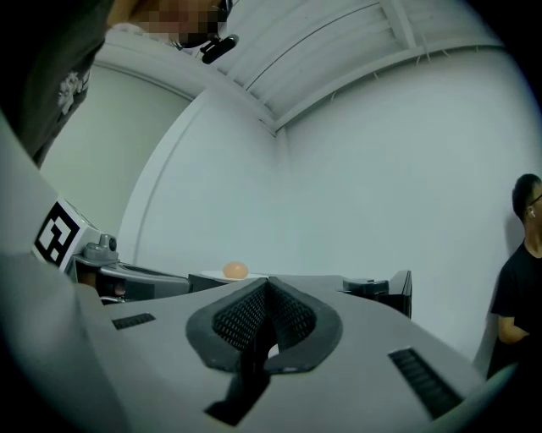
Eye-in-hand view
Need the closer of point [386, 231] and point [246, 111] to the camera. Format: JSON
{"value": "point [386, 231]"}
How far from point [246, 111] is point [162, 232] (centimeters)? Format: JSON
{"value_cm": 149.8}
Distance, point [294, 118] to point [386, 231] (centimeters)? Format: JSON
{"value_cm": 158.9}
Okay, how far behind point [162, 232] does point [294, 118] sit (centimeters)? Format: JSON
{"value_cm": 89.0}
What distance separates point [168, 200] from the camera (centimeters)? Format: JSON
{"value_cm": 55.9}
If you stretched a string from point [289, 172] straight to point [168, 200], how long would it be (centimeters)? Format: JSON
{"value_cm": 102.0}
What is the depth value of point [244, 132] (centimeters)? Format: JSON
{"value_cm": 111.2}
